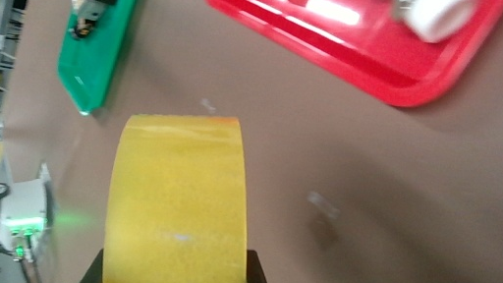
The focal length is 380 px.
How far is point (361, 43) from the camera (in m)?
0.341
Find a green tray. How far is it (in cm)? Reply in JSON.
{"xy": [86, 66], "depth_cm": 85.2}
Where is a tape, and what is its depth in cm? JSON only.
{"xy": [176, 228], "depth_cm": 14.4}
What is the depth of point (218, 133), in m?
0.175
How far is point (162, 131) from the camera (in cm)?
17.4
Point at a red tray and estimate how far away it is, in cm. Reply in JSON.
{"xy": [324, 18], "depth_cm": 37.5}
